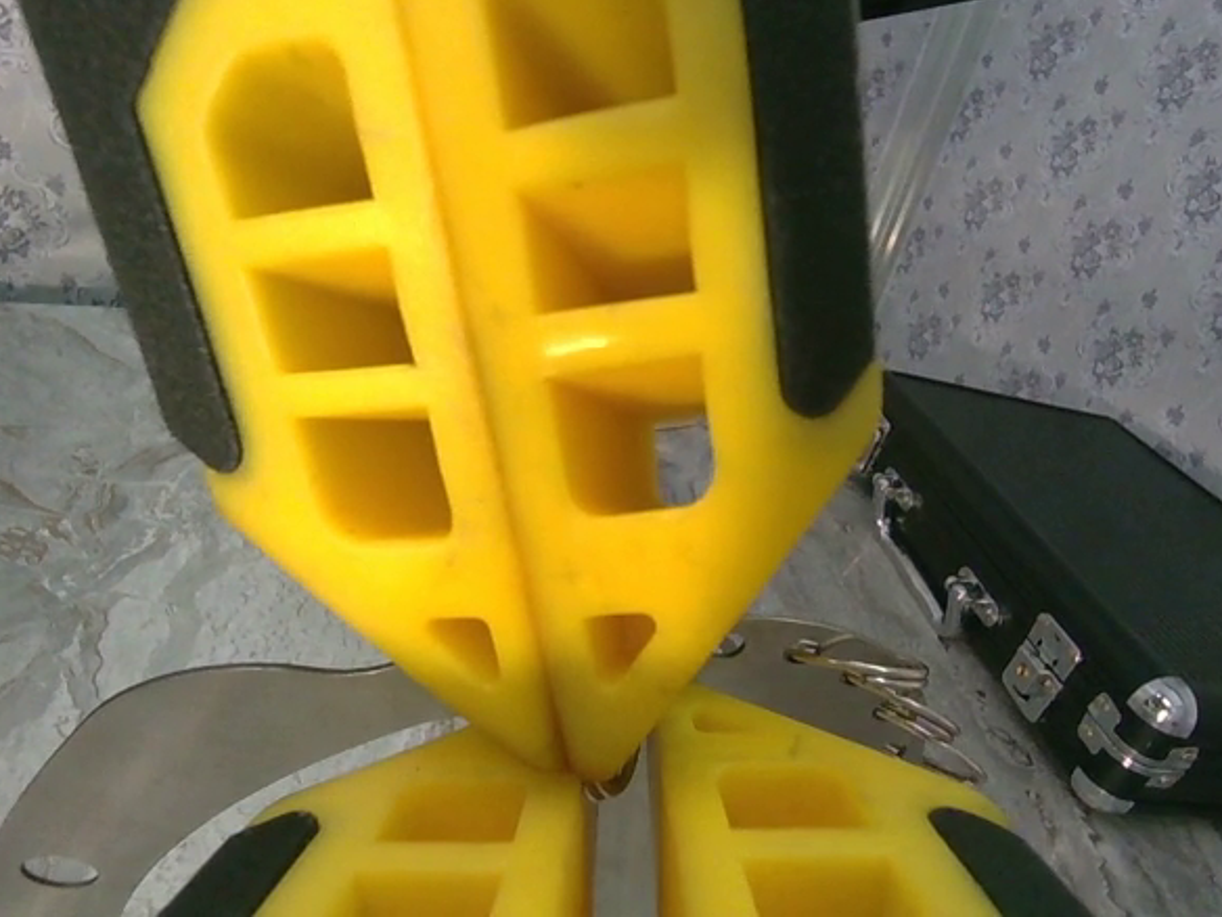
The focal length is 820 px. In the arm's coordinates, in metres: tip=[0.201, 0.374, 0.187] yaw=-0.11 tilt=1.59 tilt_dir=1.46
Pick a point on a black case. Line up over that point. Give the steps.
Black case: pixel (1118, 597)
Going straight down, the gripper lands: below the picture
Offset right in the picture ≈ 0.243 m
Offset up in the picture ≈ 0.214 m
Picture right, in the arm's axes = (cos(yaw), sin(yaw)) = (cos(-0.11), sin(-0.11)) = (0.994, -0.110)
Picture up, in the arm's axes = (-sin(yaw), cos(yaw)) = (0.110, 0.994)
Move = offset right * picture right + offset up * picture up = 0.243 * (0.994, -0.110) + 0.214 * (0.110, 0.994) = (0.265, 0.186) m
Goal = tip + move = (0.201, 0.374) + (0.265, 0.186) = (0.466, 0.560) m
Distance to move = sqrt(0.265^2 + 0.186^2) = 0.324 m
Lined up before moving (within 0.02 m)? 0.324 >= 0.02, so no
